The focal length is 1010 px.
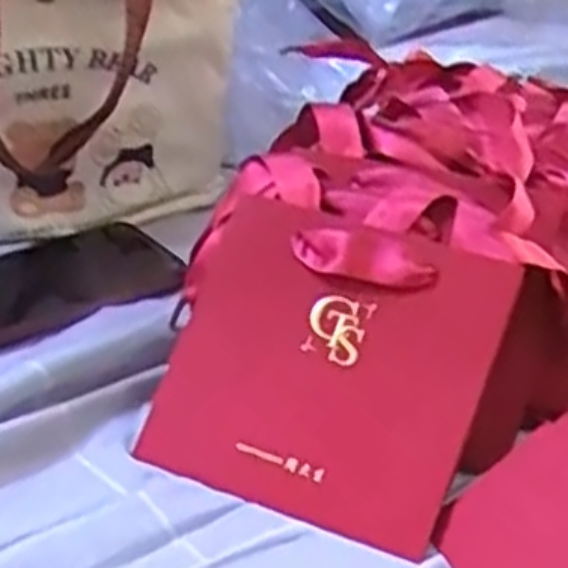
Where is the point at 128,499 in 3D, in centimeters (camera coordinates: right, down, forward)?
(-6.7, 9.3, 42.9)

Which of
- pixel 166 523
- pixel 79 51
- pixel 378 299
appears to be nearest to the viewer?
pixel 166 523

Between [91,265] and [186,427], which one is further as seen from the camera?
[91,265]

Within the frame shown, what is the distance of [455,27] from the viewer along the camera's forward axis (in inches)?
40.74

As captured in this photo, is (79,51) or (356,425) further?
(79,51)

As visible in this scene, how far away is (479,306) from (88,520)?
193mm

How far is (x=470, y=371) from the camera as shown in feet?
1.458

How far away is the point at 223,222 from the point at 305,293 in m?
0.063

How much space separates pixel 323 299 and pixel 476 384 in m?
0.079

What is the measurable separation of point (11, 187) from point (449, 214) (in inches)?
10.58

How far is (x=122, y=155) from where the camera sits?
634mm

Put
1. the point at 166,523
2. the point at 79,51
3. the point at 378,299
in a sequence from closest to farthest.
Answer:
the point at 166,523
the point at 378,299
the point at 79,51

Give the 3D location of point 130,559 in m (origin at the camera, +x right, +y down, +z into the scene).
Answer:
(-0.063, 0.114, 0.406)

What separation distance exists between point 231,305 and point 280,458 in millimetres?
80

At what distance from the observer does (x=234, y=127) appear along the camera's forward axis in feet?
2.334

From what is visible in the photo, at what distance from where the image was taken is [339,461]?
1.454 ft

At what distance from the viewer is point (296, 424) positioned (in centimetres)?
45.1

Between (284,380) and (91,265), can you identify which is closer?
(284,380)

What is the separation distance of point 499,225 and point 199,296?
145 mm

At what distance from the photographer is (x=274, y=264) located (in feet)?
1.575

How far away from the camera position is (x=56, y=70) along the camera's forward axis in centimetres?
59.0

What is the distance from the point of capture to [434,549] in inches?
16.57

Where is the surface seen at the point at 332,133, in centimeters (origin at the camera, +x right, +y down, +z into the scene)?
(2.4, -7.7, 53.3)
